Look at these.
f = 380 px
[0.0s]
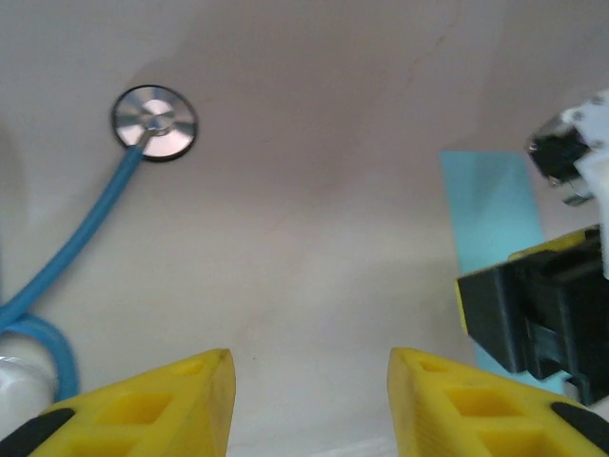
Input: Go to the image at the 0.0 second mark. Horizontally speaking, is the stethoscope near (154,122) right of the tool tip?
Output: No
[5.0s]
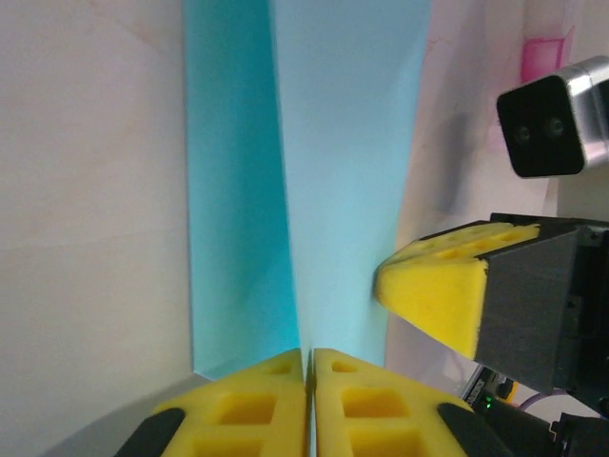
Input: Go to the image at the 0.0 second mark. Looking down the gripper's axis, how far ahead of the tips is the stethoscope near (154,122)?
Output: 143 mm
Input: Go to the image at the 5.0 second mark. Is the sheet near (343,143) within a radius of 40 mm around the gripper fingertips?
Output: No
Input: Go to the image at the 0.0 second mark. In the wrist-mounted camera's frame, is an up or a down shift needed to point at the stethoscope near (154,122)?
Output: Up
